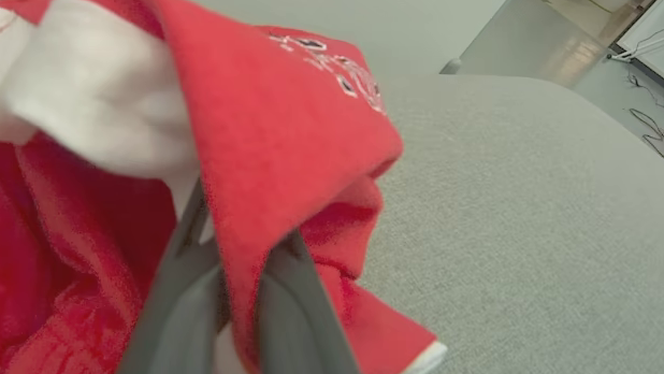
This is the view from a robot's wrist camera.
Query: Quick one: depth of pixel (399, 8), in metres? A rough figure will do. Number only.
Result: 0.93
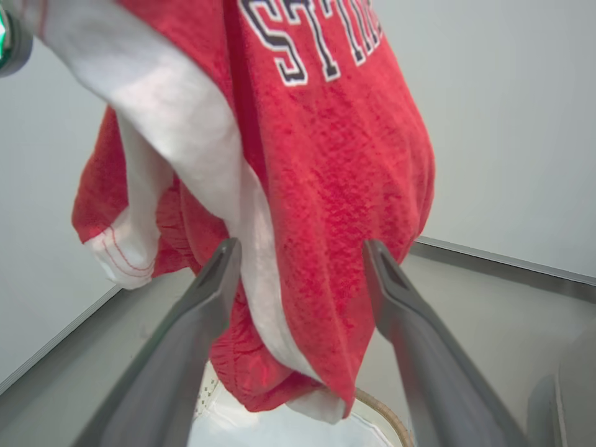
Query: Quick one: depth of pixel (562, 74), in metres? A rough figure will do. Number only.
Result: 0.42
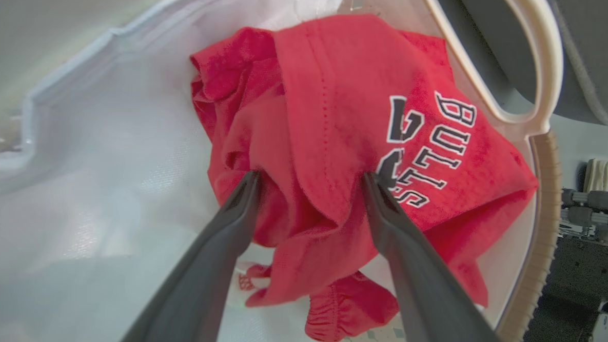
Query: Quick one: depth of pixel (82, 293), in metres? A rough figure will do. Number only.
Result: 0.12
